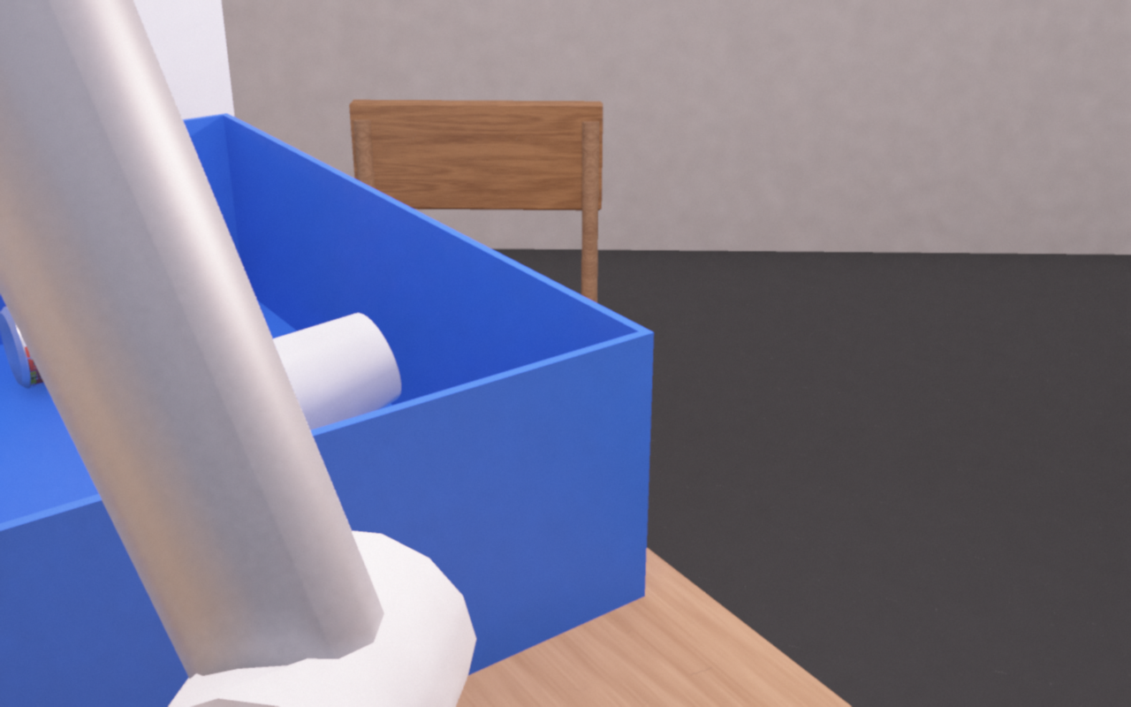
(1) Please tell me the depth of the surface at column 505, row 331 as seen from the camera. [millimetres]
Solution: 766
(2) Camera distance of the surface at column 505, row 522, in millimetres?
Solution: 632
(3) How far away does the surface at column 675, row 27 sit from the point where this was shot, in millimetres?
Solution: 3563
(4) How far off is the surface at column 701, row 285 from whoever took this picture, in millimetres?
Solution: 3580
(5) Depth to the surface at column 330, row 175, please. [millimetres]
Solution: 927
(6) Please determine how far apart the surface at column 701, row 285 and the surface at column 1113, row 289 are. [millimetres]
Solution: 1198
(7) What distance separates the surface at column 1113, row 289 from the camera, in millimetres?
Solution: 3548
